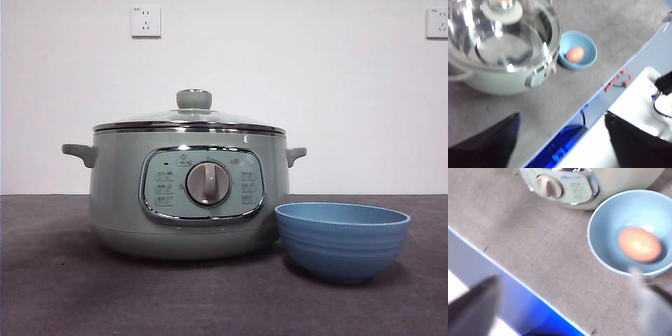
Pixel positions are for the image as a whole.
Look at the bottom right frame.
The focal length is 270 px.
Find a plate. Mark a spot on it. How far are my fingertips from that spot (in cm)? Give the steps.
Where the fingertips would meet: pixel (567, 280), depth ≈ 13.4 cm
Plate: pixel (602, 247), depth ≈ 36.1 cm
Forward = object depth - fingertip depth = 36.1 - 13.4 = 22.7 cm
Right of the fingertips ≈ 4.6 cm
Down from the fingertips ≈ 0.0 cm
Straight-line distance = √(forward² + right² + down²) = √(22.7² + 4.6² + 0.0²) = 23.2 cm
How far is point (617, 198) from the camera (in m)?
0.363
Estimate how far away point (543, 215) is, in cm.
44.6
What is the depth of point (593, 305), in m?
0.351
